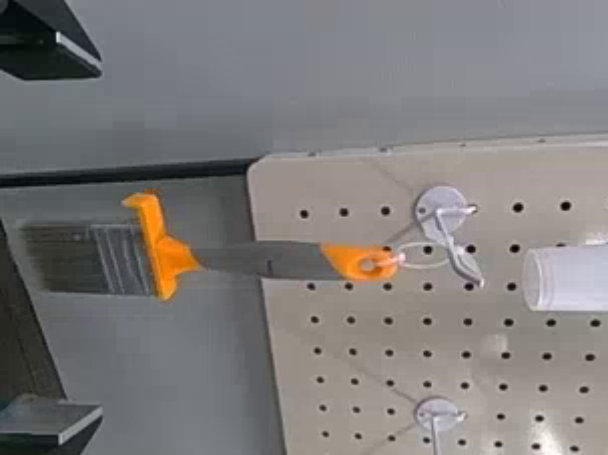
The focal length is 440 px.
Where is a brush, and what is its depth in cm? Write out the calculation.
Pixel: (119, 259)
Edges: (24, 237), (397, 259)
Apparent size = √((397 - 24)² + (259 - 237)²) = 374 px
Actual size ≈ 22.4 cm
Depth = focal length × actual size / apparent size = 440 × 22.4 / 374 = 26.4 cm
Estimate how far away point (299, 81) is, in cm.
30.4
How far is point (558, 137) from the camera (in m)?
0.28
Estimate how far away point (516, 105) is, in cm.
28.7
